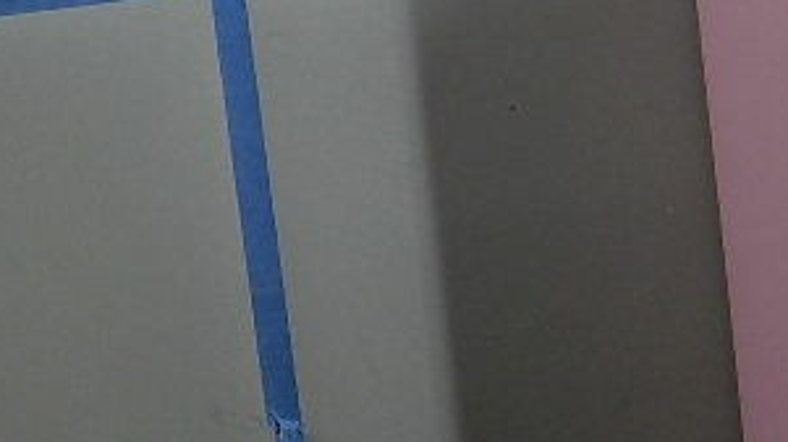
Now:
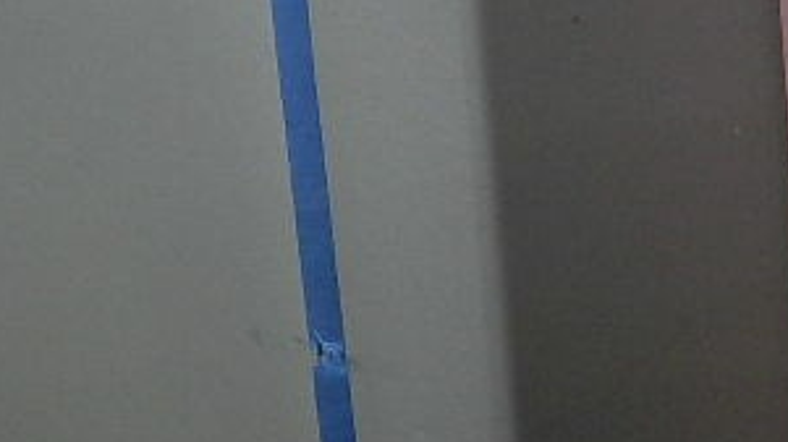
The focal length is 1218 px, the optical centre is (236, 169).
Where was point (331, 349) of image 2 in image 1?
[288, 426]
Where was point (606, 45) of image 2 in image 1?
[542, 132]
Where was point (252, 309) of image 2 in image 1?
[211, 390]
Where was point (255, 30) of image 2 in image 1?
[209, 124]
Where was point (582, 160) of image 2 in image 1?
[523, 241]
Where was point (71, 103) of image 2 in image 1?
[36, 197]
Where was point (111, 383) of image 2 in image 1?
out of view
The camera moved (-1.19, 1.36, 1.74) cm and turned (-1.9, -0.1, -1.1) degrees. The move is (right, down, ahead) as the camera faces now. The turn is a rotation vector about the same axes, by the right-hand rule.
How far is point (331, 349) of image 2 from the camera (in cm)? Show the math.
In image 1: (288, 426)
Lens distortion: small
Corrected for the turn = (288, 426) rotated by (1.9, 0.1, 1.1) degrees = (285, 385)
Shift in x = 285 - 331 = -46 px
Pixels from centre = 285 - 236 = 49 px
Depth = (focal length * move right - pixels from centre * move ahead) / shift = (1218 * (-1.19) - 49 * 1.74) / (-46) = (-1449.42 - 85.26) / (-46) = -1534.68 / (-46) = 33.4 cm
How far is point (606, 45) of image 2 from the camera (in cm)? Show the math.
In image 1: (542, 132)
Lens distortion: small
Corrected for the turn = (542, 132) rotated by (1.9, 0.1, 1.1) degrees = (546, 97)
Shift in x = 546 - 606 = -60 px
Pixels from centre = 546 - 236 = 310 px
Depth = (focal length * move right - pixels from centre * move ahead) / shift = (1218 * (-1.19) - 310 * 1.74) / (-60) = (-1449.42 - 539.4) / (-60) = -1988.82 / (-60) = 33.1 cm
